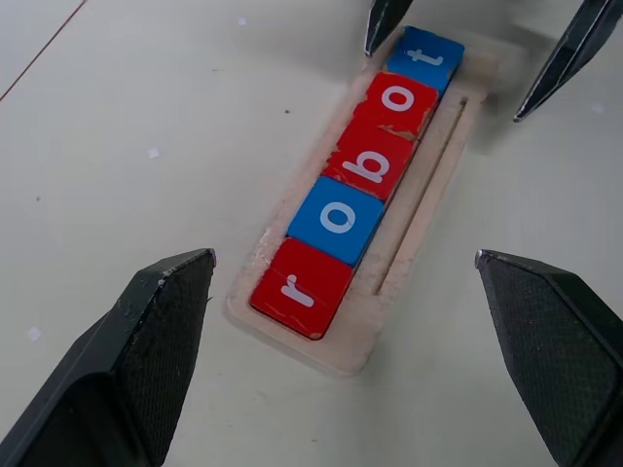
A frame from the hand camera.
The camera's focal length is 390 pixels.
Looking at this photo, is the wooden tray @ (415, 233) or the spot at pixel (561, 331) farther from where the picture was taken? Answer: the wooden tray @ (415, 233)
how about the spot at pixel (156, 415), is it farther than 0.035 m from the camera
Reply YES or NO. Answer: YES
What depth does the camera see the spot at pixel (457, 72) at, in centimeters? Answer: about 19.0 cm
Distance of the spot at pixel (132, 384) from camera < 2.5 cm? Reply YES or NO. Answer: NO
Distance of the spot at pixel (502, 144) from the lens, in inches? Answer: about 7.0 in
